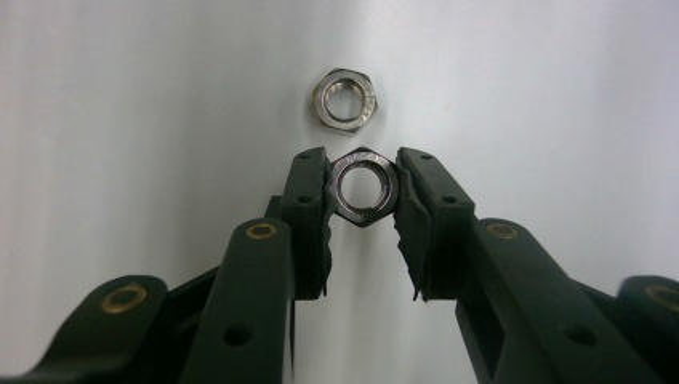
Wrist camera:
the small steel hex nut at (343, 79)_width: 2 centimeters
the small steel hex nut at (343, 79) distance from viewpoint: 12 centimeters
